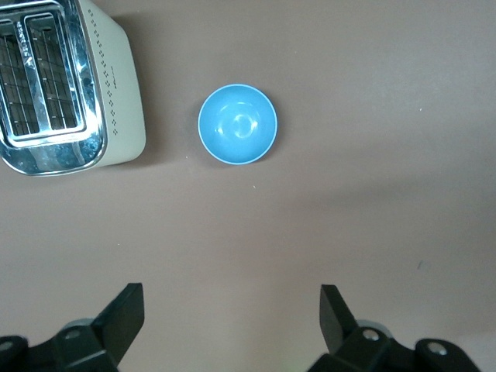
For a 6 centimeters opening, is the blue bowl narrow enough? No.
